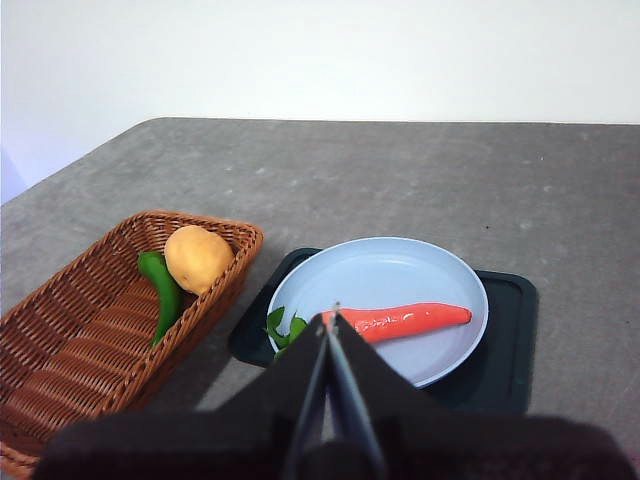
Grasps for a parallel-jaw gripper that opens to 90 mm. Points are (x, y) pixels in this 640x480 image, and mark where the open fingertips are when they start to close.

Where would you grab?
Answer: [[364, 356], [393, 305]]

